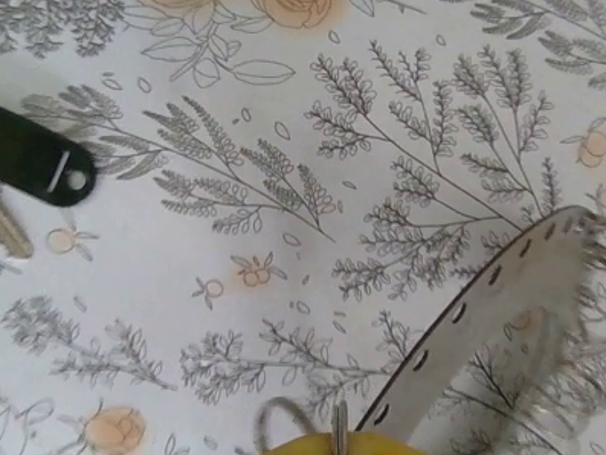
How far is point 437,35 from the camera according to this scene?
0.208 metres

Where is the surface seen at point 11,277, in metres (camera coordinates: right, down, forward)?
(-0.095, 0.016, 0.197)

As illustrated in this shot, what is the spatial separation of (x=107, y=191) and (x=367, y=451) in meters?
0.144

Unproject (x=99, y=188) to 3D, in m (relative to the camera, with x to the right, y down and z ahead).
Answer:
(-0.067, -0.013, 0.199)

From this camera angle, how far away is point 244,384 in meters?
0.203

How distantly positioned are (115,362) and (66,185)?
60mm

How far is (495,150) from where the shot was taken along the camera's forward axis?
210 mm

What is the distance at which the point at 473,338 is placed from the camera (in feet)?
0.669

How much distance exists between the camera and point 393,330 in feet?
0.679

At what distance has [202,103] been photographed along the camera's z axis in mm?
202

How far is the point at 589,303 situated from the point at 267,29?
0.151 meters

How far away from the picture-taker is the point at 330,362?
205 mm

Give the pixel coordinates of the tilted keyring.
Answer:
(29, 154)

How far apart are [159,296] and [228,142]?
0.056 metres

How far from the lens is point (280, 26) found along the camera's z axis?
20.4 cm
